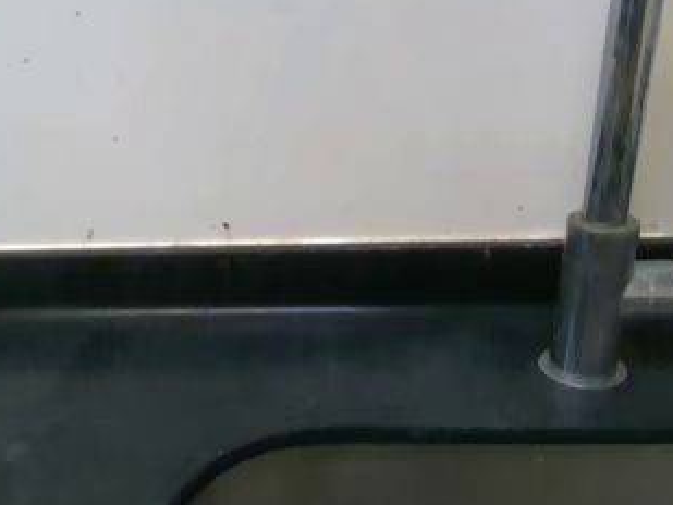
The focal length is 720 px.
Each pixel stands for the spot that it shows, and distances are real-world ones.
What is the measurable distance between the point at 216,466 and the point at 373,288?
0.193 meters

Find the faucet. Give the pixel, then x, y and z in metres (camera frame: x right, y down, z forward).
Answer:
[613,164], at (0.143, -0.045, 0.388)

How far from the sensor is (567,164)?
0.490m

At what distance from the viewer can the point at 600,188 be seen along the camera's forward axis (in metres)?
0.393

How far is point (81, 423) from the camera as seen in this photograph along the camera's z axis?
386 millimetres

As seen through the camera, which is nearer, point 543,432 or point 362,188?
point 543,432

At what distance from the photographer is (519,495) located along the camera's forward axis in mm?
341

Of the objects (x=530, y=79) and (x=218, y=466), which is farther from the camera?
(x=530, y=79)

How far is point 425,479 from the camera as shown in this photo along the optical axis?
350 millimetres

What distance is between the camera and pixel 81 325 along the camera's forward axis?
49.2 centimetres

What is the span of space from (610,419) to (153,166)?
1.068 feet

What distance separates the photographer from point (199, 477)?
34.1 cm

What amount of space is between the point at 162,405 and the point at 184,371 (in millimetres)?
35

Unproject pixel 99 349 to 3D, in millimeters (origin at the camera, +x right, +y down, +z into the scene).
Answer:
(-157, 64, 459)

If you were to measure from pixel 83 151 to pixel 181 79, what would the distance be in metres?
0.086

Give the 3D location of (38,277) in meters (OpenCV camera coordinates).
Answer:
(-0.215, 0.018, 0.499)

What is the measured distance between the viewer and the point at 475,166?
1.608ft
